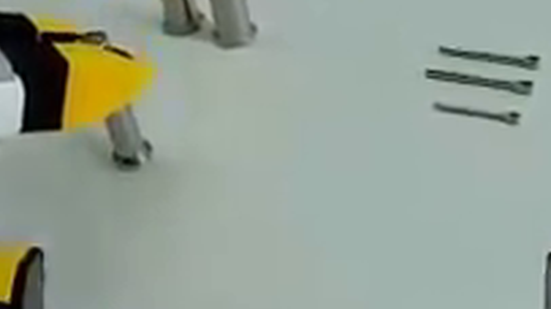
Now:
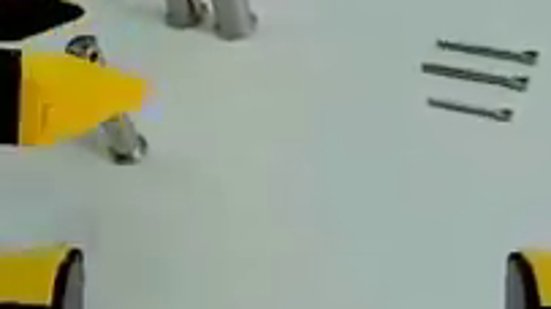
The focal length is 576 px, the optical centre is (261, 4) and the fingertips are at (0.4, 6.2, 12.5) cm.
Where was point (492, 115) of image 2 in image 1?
[499, 118]
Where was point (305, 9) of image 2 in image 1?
[302, 19]
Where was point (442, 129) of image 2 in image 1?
[447, 133]
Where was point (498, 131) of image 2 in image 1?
[504, 135]
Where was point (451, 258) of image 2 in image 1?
[460, 263]
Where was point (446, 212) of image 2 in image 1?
[464, 214]
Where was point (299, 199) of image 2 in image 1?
[316, 201]
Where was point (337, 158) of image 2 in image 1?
[350, 161]
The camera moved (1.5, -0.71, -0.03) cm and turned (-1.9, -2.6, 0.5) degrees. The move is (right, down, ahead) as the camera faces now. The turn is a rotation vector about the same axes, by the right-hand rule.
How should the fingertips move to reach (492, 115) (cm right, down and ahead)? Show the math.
Same point in image 1: (499, 118)
Lens distortion: large, but it has little effect on this depth
Corrected for the turn = (499, 118) rotated by (1.9, 2.6, -0.5) degrees = (530, 98)
Parallax in x = 530 - 492 = 38 px
Pixels from centre = 530 - 261 = 269 px
Depth = (focal length · move right - pixels from centre · move ahead) / parallax = (576 · 1.5 - 269 · (-0.03)) / 38 = (864 - (-8.07)) / 38 = 872.07 / 38 = 22.9 cm
Right of the camera ≈ 9.9 cm
Down from the camera ≈ 4.7 cm
Offset = (right, down, depth) - fingertips = (9.9, 4.7, 22.9) - (0.4, 6.2, 12.5) = (9.5, -1.5, 10.4) cm
Would closing now pinch that exact spot? no
